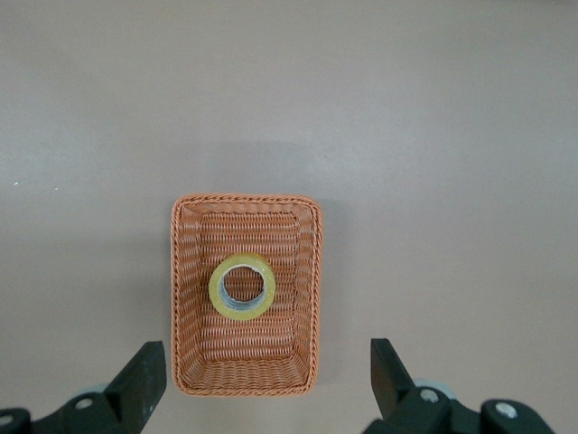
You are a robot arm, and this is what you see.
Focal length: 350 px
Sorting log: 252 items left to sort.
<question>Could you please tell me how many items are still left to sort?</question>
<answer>There are 252 items left to sort.</answer>
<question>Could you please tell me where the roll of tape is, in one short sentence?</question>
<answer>The roll of tape is in the basket.</answer>
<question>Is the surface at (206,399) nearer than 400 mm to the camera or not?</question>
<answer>no</answer>
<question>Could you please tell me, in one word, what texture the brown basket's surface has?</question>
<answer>Woven</answer>
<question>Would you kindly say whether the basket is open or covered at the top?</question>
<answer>Open at the top</answer>
